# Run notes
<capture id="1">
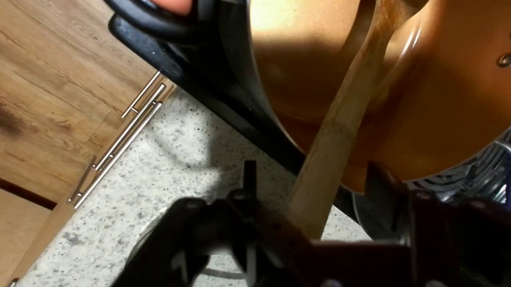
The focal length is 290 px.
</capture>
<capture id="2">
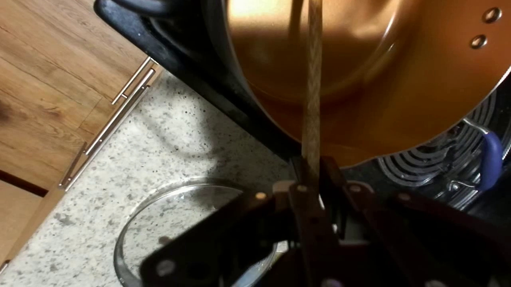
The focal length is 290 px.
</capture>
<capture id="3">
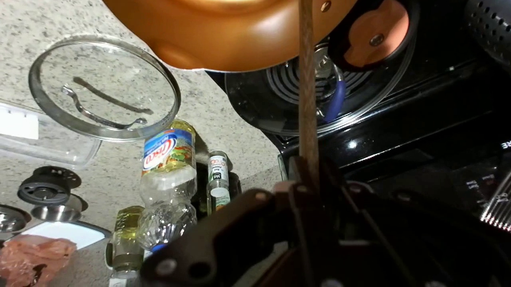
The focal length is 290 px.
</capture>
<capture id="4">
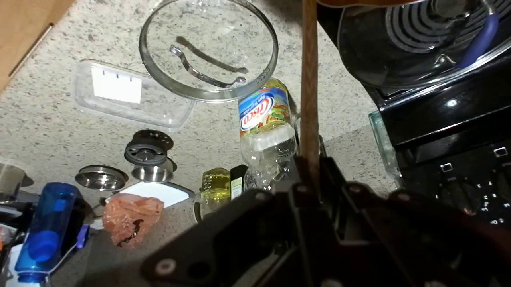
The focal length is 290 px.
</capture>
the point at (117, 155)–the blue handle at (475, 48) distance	79cm
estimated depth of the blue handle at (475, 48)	36cm
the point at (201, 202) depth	89cm
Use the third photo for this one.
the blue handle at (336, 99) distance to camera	41cm
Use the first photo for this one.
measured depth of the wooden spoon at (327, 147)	17cm
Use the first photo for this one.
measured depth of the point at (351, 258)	9cm
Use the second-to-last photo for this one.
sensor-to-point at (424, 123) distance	53cm
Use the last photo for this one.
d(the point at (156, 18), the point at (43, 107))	36cm
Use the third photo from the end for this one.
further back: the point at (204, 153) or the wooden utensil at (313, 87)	The point at (204, 153)
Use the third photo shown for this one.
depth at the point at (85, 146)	63cm
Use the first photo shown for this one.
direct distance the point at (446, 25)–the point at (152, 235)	32cm
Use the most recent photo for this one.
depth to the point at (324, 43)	51cm
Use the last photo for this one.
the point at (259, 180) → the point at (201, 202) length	45cm
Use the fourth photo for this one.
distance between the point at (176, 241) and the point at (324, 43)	48cm
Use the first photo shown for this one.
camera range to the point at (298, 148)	17cm
